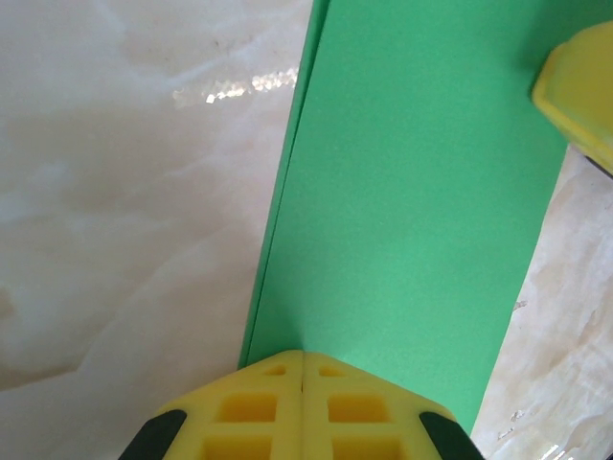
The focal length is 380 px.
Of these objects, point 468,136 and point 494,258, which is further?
point 494,258

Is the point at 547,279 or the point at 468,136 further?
the point at 547,279

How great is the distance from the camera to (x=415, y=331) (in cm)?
11.0

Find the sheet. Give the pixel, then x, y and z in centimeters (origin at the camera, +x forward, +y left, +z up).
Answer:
(412, 192), at (9.2, -2.7, 1.0)

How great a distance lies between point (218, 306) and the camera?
0.077 meters

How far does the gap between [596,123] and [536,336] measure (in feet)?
0.328

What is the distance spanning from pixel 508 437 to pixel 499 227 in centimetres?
12.2

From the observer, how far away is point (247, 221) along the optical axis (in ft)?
0.241

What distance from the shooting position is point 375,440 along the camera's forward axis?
58 mm

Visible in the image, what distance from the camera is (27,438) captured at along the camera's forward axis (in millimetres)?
66

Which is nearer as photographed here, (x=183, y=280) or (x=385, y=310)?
(x=183, y=280)

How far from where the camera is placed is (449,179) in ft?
0.317

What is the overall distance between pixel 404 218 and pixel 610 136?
0.164 ft

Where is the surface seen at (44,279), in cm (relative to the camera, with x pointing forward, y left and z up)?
(5.9, 4.1, -0.7)

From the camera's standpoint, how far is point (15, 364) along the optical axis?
0.201ft

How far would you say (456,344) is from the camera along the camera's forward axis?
124 millimetres

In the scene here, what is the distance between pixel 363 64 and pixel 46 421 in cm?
8.9

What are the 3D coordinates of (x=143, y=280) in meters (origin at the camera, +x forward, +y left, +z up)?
(0.067, 0.028, -0.008)
